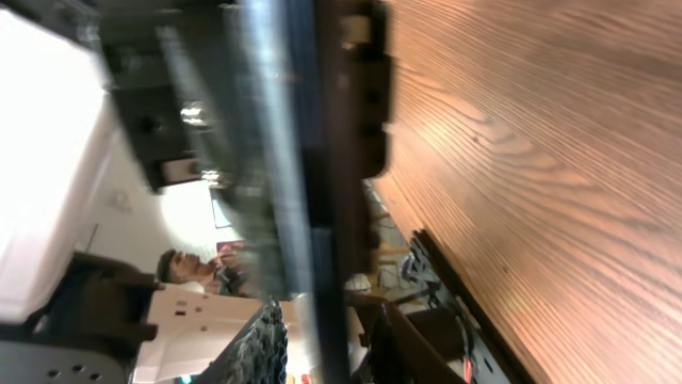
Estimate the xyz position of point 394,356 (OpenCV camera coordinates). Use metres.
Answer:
(0.012, 0.035, 0.073)

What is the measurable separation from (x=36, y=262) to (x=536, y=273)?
0.382 metres

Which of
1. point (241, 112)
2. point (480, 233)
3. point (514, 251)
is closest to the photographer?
point (241, 112)

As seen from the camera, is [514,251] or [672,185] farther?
[514,251]

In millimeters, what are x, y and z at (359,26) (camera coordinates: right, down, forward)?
(8, -57, 120)

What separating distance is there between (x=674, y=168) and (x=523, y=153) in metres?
0.119

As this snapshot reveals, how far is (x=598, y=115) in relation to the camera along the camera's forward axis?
0.837 ft

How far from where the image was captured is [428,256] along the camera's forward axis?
1.570 feet

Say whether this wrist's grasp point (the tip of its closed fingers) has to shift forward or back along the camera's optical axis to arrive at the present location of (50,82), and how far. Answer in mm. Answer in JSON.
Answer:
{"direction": "forward", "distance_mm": 63}

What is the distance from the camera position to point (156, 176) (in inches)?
4.90

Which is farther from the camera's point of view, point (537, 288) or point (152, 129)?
point (537, 288)

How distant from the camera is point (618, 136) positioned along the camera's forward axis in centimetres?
24.2

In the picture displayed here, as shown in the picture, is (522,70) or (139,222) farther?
(139,222)

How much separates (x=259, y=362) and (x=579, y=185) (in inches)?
11.78

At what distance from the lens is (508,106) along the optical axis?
339 millimetres

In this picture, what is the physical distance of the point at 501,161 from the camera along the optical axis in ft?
1.165

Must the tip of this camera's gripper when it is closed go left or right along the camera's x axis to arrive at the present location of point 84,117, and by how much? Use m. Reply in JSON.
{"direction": "left", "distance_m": 0.125}

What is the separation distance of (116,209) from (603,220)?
4.250 metres

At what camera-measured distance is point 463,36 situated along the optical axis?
0.395 meters

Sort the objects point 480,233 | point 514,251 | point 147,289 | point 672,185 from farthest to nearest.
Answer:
1. point 480,233
2. point 514,251
3. point 147,289
4. point 672,185

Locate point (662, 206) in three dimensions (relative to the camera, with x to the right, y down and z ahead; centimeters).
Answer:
(21.0, 1.0, 22.2)

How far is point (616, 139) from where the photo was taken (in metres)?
0.244

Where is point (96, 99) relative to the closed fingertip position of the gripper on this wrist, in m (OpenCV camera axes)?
(-0.118, -0.079, 0.072)

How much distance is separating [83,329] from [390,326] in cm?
24.5

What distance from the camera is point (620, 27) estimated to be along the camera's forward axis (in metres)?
0.235

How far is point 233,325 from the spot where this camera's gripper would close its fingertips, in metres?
0.224

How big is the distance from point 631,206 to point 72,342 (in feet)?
1.267
